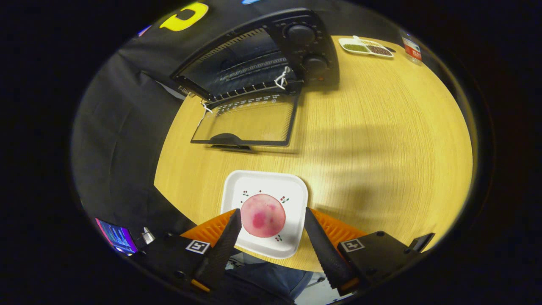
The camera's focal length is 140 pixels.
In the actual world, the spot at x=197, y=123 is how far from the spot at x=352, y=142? 43.4 centimeters.
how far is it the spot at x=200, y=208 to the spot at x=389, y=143 39.9 centimeters.
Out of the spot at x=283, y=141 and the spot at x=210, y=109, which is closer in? The spot at x=283, y=141.
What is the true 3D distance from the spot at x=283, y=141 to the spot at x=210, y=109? 24.4 centimeters.
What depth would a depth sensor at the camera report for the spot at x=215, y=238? 7.8 centimeters.
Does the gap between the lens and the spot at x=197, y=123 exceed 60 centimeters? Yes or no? No.
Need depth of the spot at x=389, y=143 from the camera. 14.7 centimeters.
